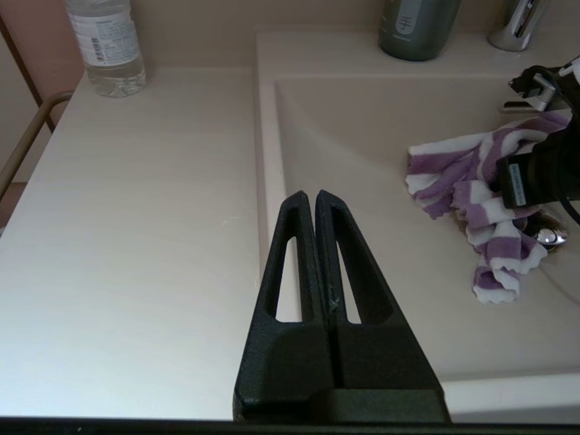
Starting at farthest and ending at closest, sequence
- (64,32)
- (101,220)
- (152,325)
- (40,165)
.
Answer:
(64,32)
(40,165)
(101,220)
(152,325)

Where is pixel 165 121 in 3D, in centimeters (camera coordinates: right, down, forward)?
(-14.4, -11.1, 44.8)

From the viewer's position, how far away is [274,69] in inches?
16.80

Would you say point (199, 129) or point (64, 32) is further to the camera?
point (64, 32)

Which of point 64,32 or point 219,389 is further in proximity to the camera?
point 64,32

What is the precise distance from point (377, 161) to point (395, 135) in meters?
0.037

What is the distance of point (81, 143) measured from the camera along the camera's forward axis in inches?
16.27

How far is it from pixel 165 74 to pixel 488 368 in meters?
0.497

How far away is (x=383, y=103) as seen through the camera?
17.54 inches

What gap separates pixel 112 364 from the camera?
26.6 cm

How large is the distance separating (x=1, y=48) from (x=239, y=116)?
0.317 metres

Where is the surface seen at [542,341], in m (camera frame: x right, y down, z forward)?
(0.233, 0.115, 0.366)

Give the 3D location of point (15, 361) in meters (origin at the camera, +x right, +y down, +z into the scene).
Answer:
(-0.193, 0.101, 0.263)

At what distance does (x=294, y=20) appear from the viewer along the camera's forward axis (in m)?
0.489

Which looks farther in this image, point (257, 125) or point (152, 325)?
point (257, 125)

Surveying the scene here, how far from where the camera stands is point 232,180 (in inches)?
15.39

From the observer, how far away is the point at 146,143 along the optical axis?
42.0cm

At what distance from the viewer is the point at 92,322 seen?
28.6 centimetres

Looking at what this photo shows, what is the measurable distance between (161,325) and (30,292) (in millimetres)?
111

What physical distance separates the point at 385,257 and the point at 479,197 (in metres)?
0.113

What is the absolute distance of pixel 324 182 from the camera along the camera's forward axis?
454 mm

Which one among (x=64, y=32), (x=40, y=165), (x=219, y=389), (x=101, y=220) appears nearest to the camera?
(x=219, y=389)

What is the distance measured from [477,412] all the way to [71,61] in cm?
59.3
